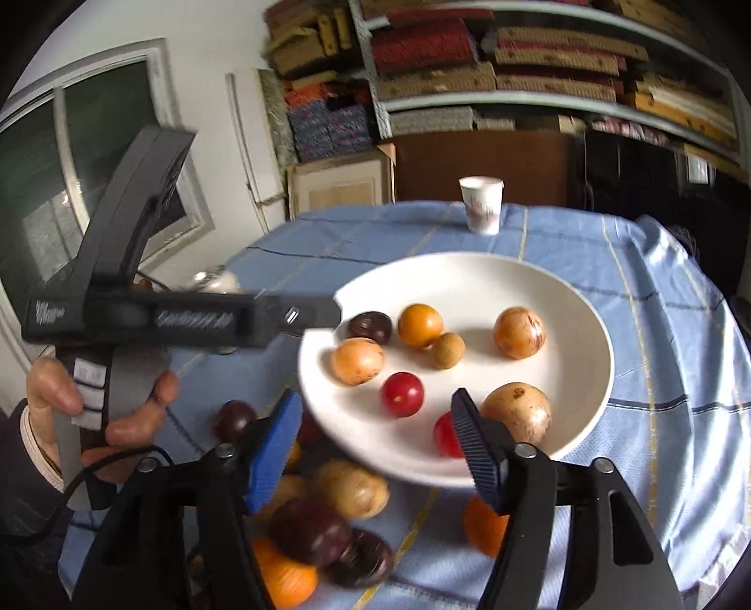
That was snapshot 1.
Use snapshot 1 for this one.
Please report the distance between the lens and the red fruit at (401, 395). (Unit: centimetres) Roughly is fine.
18 centimetres.
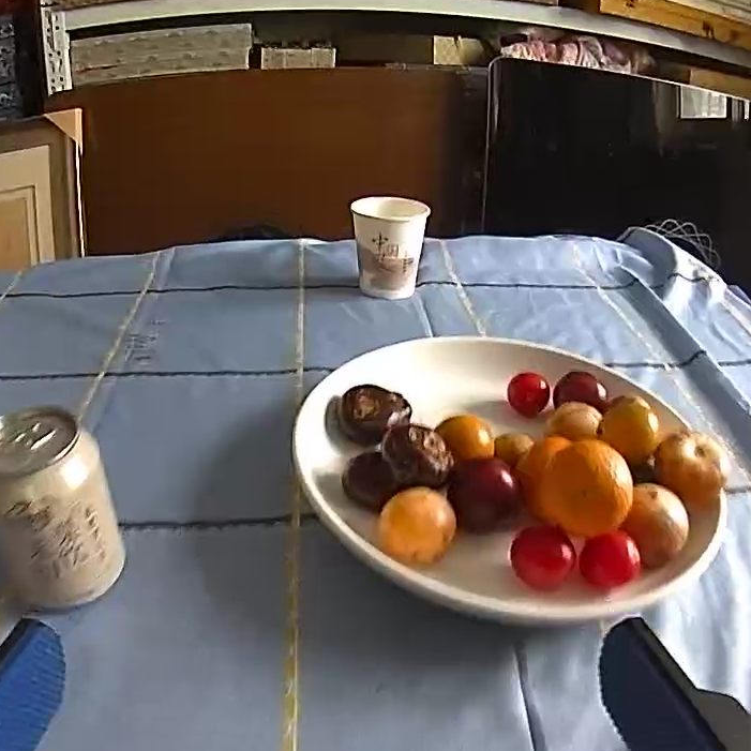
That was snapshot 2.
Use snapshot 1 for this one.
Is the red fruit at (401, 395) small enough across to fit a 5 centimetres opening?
Yes.
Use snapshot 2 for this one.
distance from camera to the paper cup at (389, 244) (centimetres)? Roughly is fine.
58 centimetres.
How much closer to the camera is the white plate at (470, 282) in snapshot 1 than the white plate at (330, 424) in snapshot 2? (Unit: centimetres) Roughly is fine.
10 centimetres.
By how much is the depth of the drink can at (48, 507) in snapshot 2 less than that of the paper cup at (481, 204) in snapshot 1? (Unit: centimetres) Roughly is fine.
13 centimetres.
